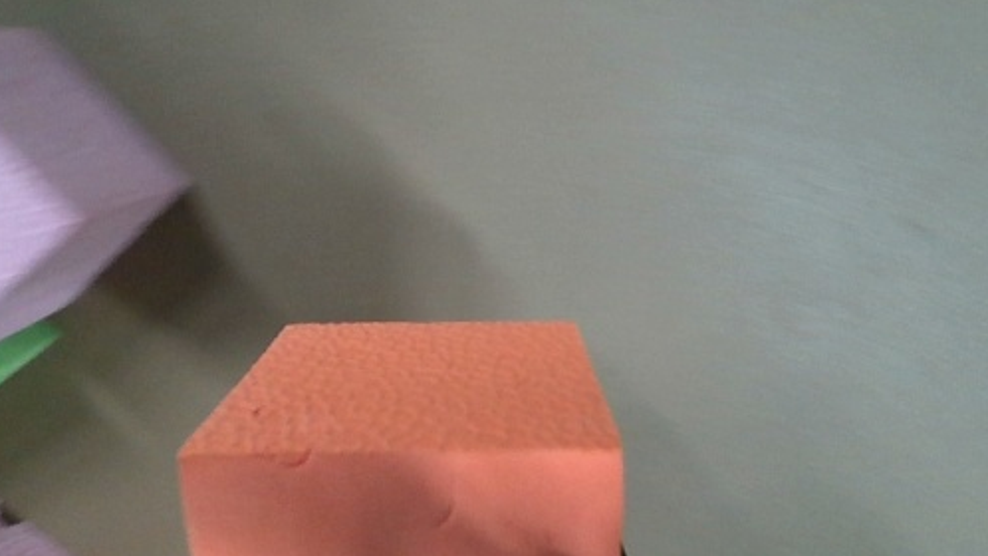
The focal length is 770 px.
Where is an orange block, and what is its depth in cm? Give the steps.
Location: (403, 489)
Opposite edges: (187, 520), (619, 520)
Apparent size = 619 - 187 = 432 px
Actual size ≈ 5.8 cm
Depth = focal length * actual size / apparent size = 770 * 5.8 / 432 = 10.3 cm
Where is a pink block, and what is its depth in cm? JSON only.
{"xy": [0, 177], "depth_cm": 16.8}
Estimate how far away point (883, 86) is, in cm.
21.9
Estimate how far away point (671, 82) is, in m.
0.22
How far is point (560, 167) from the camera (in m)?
0.23
